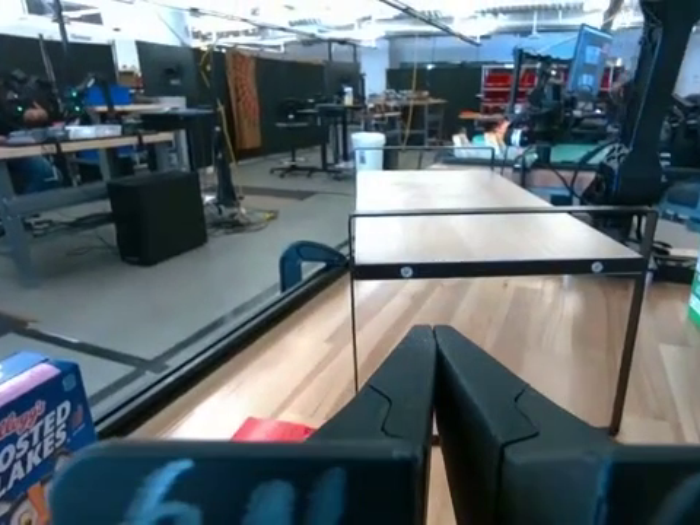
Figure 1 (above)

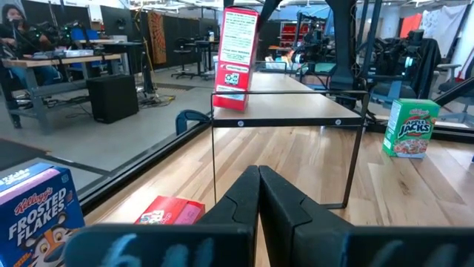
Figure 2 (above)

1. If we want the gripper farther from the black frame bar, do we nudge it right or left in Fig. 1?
left
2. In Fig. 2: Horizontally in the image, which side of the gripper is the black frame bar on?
right
